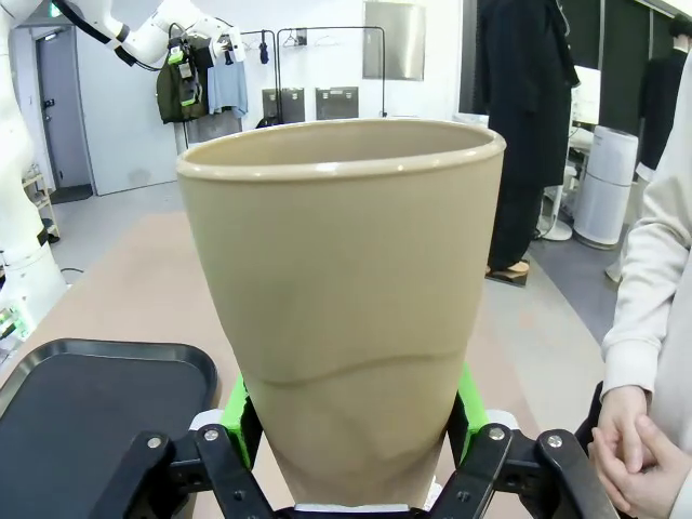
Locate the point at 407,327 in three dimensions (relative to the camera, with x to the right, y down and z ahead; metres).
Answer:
(0.012, 0.011, 0.075)

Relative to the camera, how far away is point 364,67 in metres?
3.52

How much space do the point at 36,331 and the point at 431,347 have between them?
0.55 m

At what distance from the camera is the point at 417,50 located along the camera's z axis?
3.46 meters

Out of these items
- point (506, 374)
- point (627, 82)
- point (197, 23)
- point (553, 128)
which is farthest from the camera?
point (627, 82)

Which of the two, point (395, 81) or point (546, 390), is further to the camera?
point (395, 81)

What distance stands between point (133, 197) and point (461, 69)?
3655 mm

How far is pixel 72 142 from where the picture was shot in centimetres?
376.7

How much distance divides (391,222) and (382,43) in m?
4.03

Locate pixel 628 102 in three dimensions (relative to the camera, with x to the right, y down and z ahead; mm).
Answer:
(3361, -2023, 3508)

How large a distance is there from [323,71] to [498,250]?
256.1cm

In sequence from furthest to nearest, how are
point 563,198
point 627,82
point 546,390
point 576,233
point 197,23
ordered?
point 627,82
point 563,198
point 576,233
point 546,390
point 197,23

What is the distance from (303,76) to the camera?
11.503ft

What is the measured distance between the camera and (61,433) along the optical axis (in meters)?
0.28

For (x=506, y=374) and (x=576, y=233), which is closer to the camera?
(x=506, y=374)

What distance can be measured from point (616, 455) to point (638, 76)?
5.11 meters

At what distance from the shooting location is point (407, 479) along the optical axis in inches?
4.32

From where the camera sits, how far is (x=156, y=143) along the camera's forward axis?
3619 millimetres

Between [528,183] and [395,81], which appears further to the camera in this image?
[395,81]

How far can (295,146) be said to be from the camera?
0.377 feet

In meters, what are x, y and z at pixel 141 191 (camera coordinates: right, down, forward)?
(-2.214, -0.852, 3.748)

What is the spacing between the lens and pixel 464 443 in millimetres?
100

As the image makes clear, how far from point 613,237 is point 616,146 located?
0.69 metres
